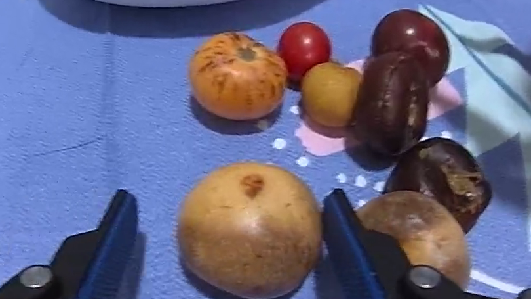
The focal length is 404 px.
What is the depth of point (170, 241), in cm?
14.0
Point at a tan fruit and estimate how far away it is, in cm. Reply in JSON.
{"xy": [249, 230], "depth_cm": 10.5}
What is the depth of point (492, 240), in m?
0.128
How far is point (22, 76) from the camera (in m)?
0.205
